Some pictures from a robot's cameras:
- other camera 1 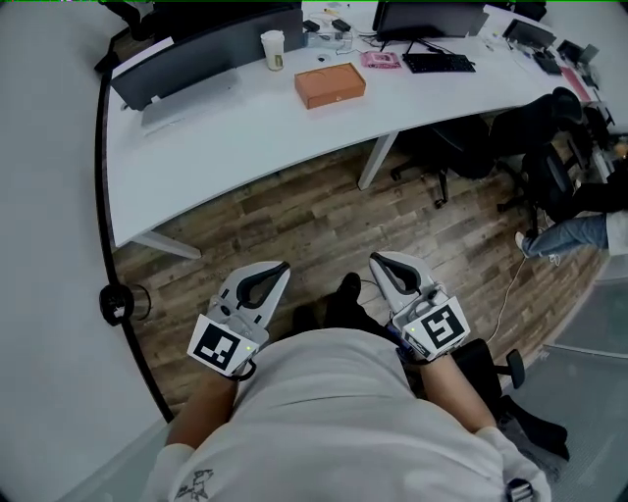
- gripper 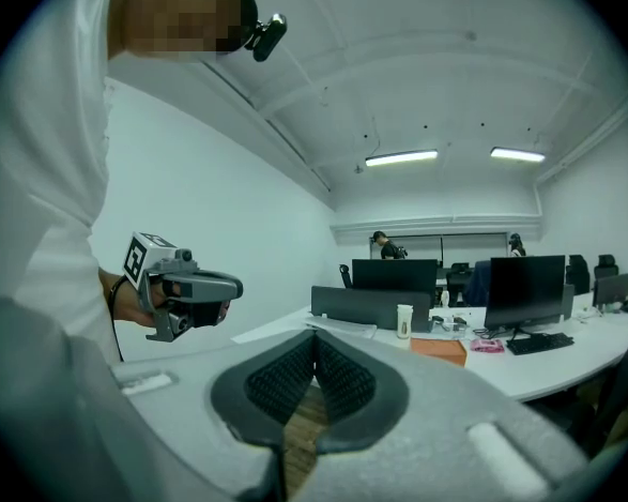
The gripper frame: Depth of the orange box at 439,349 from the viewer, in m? From the lens, the orange box at 439,349 is about 0.54 meters away.
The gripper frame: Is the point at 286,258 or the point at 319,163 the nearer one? Comparing how far the point at 286,258 and the point at 319,163 are from the camera, the nearer is the point at 286,258.
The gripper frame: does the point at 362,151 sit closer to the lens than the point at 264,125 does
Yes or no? no
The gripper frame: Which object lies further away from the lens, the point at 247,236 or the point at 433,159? Between the point at 247,236 and the point at 433,159, the more distant from the lens is the point at 433,159.
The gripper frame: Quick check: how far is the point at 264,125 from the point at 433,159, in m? A string stretched from the point at 264,125 to the point at 433,159 would measure 3.53 meters.
